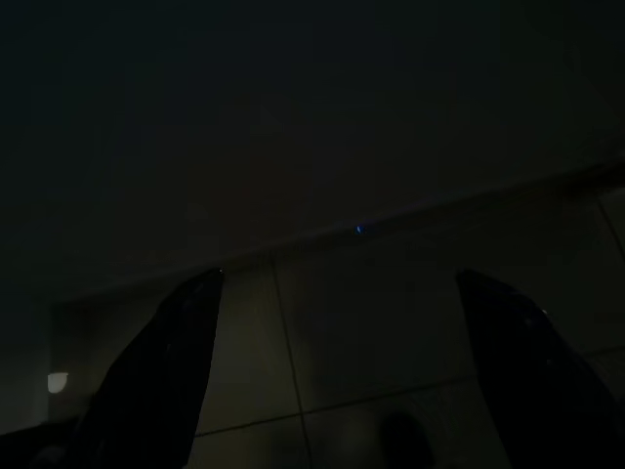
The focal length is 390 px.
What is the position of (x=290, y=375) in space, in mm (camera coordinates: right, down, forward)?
(-38, 231, 655)

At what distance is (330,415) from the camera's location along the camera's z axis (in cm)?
62.7

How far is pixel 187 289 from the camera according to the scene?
0.094 metres

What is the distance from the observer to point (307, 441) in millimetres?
622

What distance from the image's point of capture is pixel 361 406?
0.624 metres

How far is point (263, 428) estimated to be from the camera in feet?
2.093

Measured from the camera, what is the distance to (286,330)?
67.7 cm

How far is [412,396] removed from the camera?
2.025ft

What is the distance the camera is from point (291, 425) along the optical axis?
633 mm

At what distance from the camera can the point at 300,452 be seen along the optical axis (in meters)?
0.620
